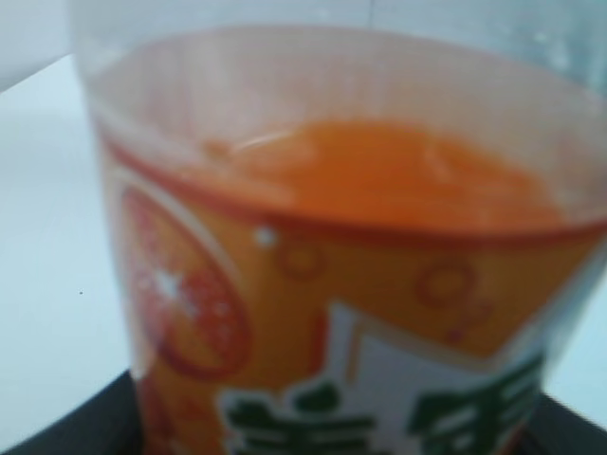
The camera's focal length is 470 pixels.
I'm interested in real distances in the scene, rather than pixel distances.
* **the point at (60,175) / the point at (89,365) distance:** 14.4cm
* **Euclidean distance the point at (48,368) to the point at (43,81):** 29.6cm
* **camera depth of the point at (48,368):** 18.6cm
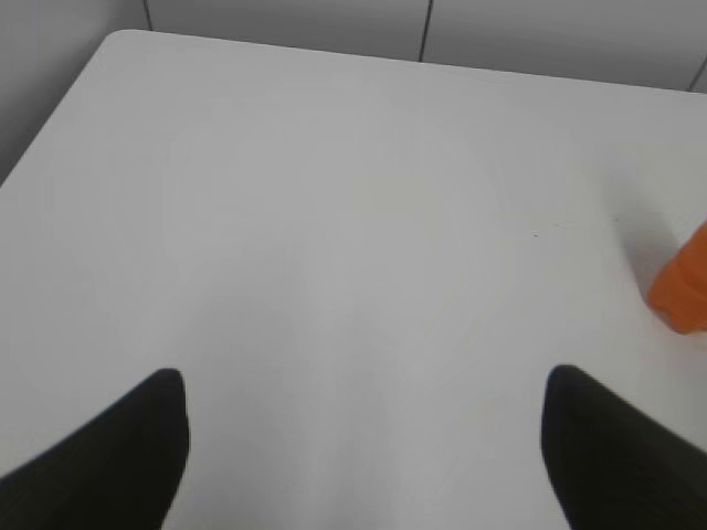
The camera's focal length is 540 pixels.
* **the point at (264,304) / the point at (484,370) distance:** 17.0cm
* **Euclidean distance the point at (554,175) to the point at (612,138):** 11.0cm
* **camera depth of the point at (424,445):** 35.2cm
